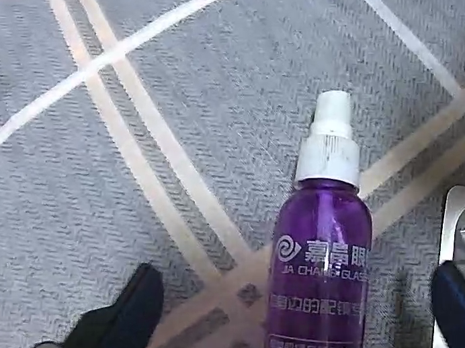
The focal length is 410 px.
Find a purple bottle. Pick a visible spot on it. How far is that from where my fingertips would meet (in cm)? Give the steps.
Where the fingertips would meet: at (292, 272), depth: about 13.1 cm
Purple bottle: at (316, 308), depth: about 11.6 cm
Forward = object depth - fingertip depth = 11.6 - 13.1 = -1.5 cm
Right of the fingertips: about 0.7 cm
Down from the fingertips: about 0.7 cm
Total distance = sqrt(forward^2 + right^2 + down^2) = sqrt((-1.5)^2 + 0.7^2 + 0.7^2) = 1.8 cm
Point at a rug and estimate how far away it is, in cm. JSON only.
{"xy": [164, 7], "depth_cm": 17.7}
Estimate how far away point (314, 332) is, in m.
0.113
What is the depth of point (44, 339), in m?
0.130
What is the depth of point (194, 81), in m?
0.167
